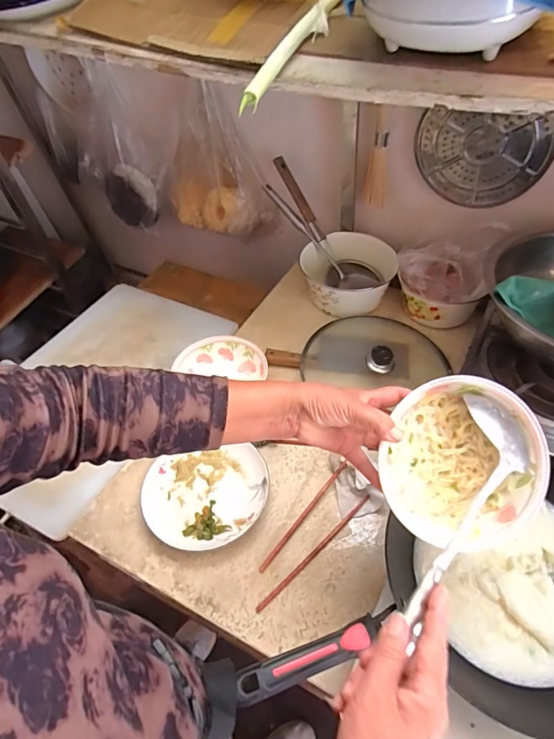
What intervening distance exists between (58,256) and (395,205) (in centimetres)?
98.3

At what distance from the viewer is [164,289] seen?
3.636ft

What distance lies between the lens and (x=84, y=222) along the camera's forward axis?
141.8cm

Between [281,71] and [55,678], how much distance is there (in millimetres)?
698

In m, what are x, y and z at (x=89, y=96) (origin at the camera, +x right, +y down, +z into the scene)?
(-0.457, -0.670, 1.096)

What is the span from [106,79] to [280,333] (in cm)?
71.8

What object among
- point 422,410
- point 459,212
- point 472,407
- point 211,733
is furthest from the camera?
point 459,212

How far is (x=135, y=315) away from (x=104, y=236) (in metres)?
0.529

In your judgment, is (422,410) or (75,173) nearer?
(422,410)

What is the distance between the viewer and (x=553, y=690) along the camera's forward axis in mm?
473

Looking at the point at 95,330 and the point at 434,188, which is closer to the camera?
the point at 434,188

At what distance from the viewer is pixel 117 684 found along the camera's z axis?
260 millimetres

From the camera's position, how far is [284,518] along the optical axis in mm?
696

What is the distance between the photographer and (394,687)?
0.316 meters

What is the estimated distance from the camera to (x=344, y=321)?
3.057 ft

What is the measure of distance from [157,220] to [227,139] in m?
0.336

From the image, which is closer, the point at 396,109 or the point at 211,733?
the point at 211,733

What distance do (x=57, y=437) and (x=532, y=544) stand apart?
587 mm

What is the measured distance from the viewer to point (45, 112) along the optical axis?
47.87 inches

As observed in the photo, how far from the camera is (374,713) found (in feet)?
1.001

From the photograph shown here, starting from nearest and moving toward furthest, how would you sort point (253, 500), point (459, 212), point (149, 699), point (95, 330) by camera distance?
point (149, 699) < point (253, 500) < point (459, 212) < point (95, 330)

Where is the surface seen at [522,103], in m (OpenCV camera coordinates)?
(0.289, -0.312, 0.495)

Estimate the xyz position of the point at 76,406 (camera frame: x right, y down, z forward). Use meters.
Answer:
(-0.178, 0.033, 0.403)
